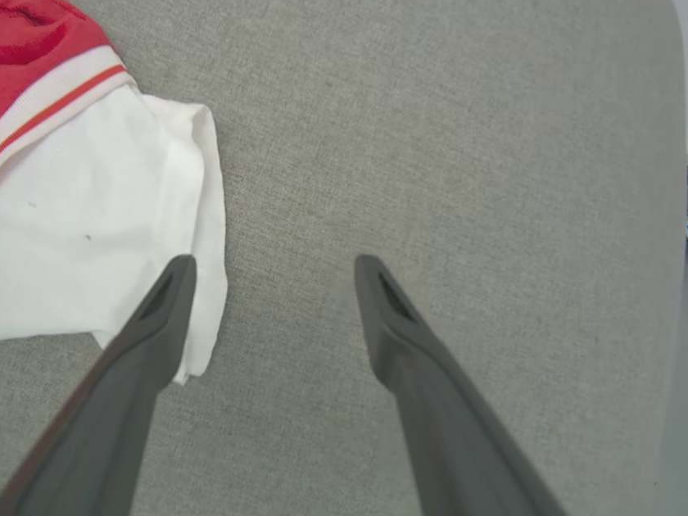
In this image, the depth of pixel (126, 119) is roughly 6.1 inches.
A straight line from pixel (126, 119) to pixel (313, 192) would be 3.7 inches long.
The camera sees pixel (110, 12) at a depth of 6.9 inches.
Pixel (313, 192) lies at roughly 8.0 inches from the camera.
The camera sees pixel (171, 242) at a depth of 6.5 inches.
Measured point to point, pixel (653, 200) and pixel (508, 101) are 4.9 inches apart.
